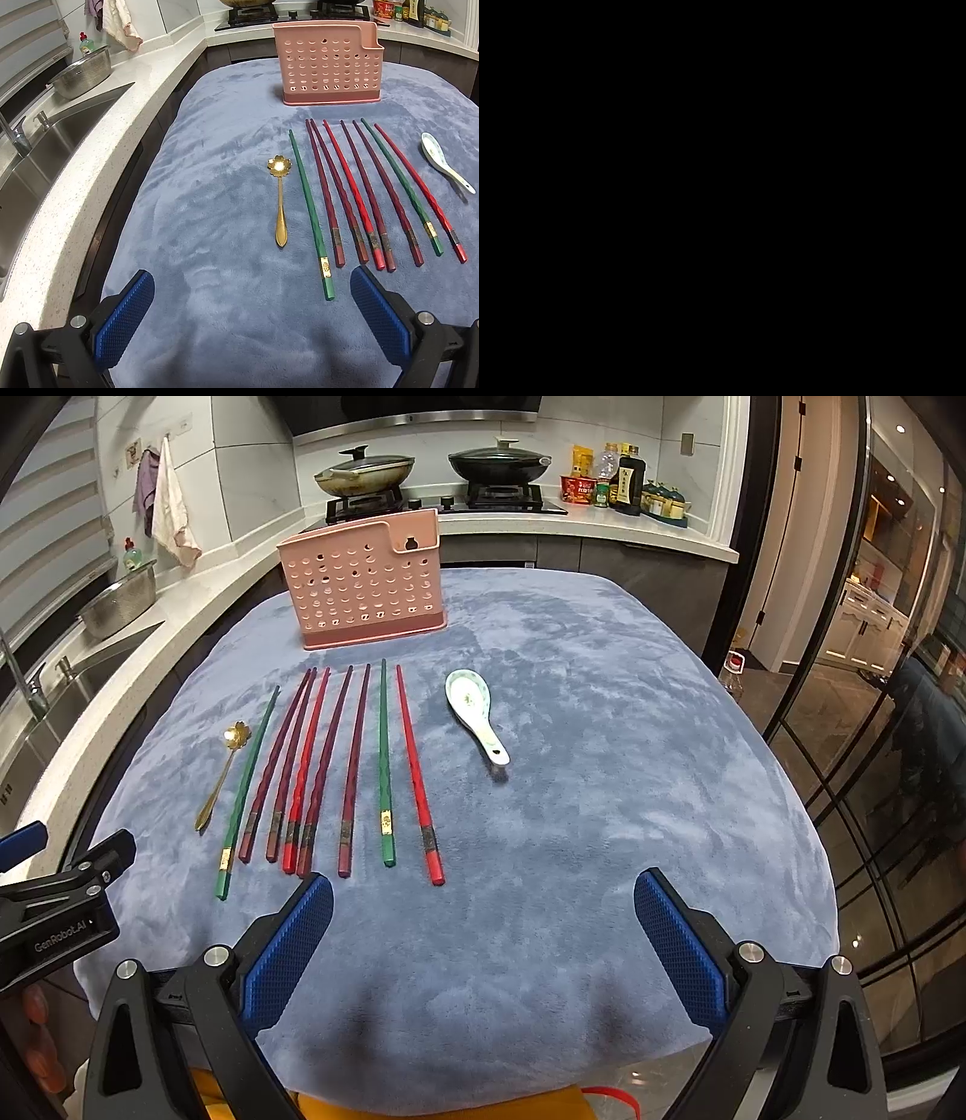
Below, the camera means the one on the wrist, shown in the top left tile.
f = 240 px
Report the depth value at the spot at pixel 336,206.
24.2 centimetres
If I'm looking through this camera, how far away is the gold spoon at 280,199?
25.8 centimetres
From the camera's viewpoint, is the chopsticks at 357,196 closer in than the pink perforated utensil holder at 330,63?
Yes
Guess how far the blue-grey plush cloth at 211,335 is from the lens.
17.8 centimetres
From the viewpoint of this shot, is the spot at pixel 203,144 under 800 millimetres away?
Yes
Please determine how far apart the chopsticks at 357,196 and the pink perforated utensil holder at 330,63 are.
23.2 centimetres
